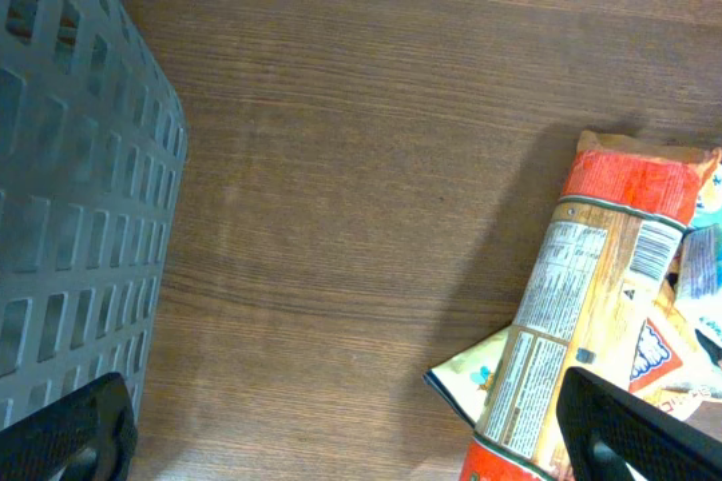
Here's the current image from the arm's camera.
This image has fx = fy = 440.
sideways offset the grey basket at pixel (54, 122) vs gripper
left 11.1 centimetres
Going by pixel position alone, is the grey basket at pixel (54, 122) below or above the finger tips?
above
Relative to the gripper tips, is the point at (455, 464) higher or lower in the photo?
lower
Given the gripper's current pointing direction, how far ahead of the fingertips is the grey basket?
9.6 centimetres
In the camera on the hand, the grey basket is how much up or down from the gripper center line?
up 4.1 centimetres
